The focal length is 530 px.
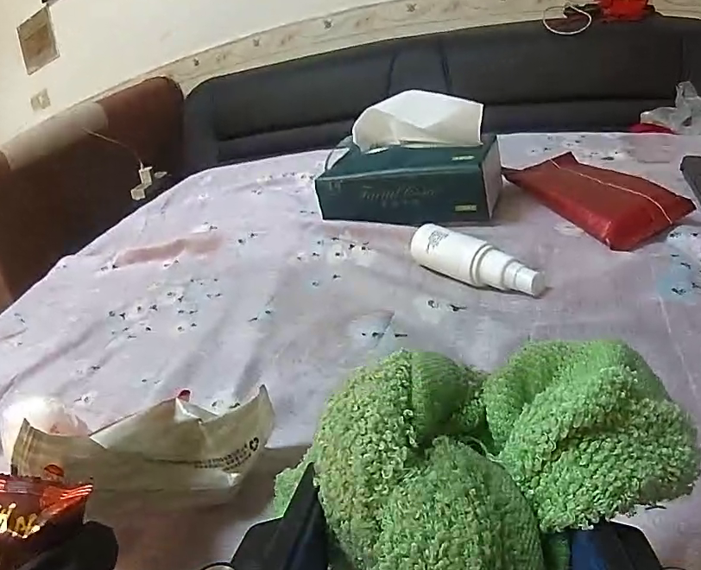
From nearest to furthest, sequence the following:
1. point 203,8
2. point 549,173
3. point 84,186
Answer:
point 549,173, point 84,186, point 203,8

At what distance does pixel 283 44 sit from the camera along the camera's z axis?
179.3 centimetres

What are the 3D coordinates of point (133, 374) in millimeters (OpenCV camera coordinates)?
(-150, 57, 338)

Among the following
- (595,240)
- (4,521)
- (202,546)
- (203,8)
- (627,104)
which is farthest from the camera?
(203,8)

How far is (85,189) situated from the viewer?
5.296ft

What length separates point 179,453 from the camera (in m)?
0.205

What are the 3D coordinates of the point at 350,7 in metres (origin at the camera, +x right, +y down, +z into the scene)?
(-0.033, -0.951, 1.644)

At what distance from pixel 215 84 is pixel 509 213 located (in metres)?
1.673

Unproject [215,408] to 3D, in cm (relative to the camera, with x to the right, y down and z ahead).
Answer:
(-7.7, 6.7, 28.5)

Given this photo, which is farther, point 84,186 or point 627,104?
point 84,186

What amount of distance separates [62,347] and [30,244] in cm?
131.8

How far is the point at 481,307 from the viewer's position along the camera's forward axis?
0.307 meters

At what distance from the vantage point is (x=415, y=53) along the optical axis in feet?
4.781

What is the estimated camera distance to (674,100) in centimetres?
114.4

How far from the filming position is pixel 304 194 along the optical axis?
56.8 cm

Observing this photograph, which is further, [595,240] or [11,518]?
[595,240]

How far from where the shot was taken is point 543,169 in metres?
0.458

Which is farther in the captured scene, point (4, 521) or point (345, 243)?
point (345, 243)

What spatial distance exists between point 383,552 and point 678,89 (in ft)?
4.671

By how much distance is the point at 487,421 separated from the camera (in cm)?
10.8

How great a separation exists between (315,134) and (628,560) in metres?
1.626

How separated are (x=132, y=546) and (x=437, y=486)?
7.27 inches

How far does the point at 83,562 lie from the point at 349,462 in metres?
0.111
